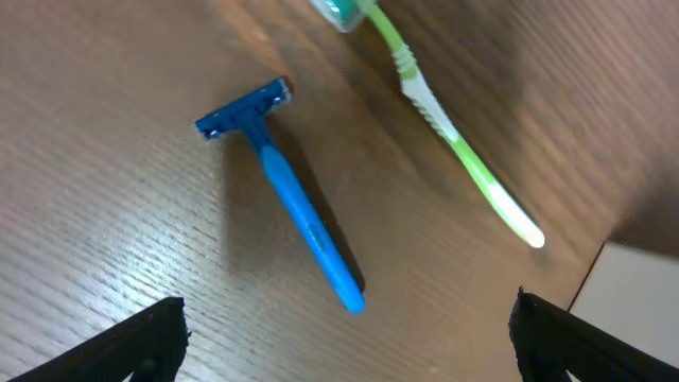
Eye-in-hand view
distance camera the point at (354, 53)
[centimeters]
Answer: 16.5 centimeters
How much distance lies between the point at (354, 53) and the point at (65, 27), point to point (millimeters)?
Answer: 121 millimeters
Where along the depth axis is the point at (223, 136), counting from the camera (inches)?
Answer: 6.1 inches
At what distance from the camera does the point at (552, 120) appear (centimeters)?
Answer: 19.4 centimeters
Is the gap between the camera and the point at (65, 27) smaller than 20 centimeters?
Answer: yes
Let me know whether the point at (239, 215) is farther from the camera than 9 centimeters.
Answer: yes
